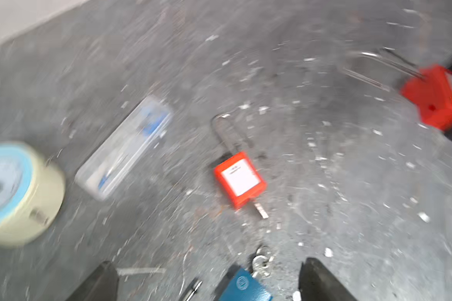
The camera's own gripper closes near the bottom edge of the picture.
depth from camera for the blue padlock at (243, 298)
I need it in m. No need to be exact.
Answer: 0.23 m
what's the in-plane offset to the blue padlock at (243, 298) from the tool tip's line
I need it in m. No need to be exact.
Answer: right by 0.03 m / down by 0.14 m
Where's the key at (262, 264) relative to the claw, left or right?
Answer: right
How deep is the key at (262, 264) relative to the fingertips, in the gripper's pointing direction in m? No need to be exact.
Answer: 0.11 m
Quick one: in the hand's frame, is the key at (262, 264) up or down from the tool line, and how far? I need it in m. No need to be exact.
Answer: down by 0.13 m
